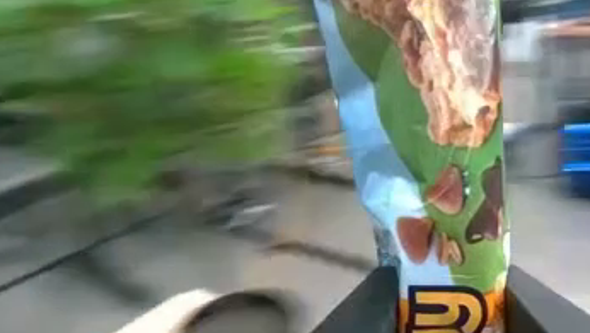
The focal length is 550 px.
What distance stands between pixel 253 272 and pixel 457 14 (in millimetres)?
2489

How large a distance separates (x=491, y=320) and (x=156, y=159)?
340mm

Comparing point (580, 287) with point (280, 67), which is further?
point (580, 287)

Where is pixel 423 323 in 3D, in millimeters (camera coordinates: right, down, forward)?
(21, 25, 85)

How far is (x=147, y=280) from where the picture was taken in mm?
2576

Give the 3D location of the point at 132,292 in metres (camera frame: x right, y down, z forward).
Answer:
(-0.687, 0.547, 2.499)

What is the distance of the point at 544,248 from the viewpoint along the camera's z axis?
2305 millimetres

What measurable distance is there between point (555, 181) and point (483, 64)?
3.192 metres

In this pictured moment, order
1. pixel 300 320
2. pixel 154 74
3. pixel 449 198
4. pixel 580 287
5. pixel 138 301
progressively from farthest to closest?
pixel 138 301 > pixel 580 287 > pixel 300 320 > pixel 154 74 > pixel 449 198

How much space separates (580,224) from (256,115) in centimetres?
250.8

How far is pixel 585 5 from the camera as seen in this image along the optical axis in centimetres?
302.3

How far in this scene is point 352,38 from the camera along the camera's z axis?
0.087m

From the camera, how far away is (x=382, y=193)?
0.088m

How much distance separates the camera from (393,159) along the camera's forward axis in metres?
0.086

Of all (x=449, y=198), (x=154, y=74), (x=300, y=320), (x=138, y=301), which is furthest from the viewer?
(x=138, y=301)

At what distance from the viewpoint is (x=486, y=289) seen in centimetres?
8.3

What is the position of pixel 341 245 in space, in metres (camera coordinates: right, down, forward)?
(0.230, 0.376, 2.632)

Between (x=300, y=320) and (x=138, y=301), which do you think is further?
(x=138, y=301)

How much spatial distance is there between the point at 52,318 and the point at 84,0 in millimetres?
2310

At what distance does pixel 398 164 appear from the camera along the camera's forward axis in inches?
3.39

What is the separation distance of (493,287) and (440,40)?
4.0cm

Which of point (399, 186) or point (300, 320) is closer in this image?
point (399, 186)

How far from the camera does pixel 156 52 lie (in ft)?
1.172
